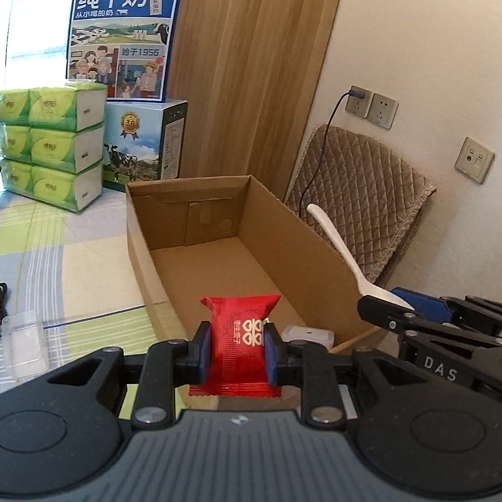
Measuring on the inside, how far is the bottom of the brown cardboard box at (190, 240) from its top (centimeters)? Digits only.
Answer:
13.0
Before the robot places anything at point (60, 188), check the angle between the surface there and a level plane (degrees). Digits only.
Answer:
87
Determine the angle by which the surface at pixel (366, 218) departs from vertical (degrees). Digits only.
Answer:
8
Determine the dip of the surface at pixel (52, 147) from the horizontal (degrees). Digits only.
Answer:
87
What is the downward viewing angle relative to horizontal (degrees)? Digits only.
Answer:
36
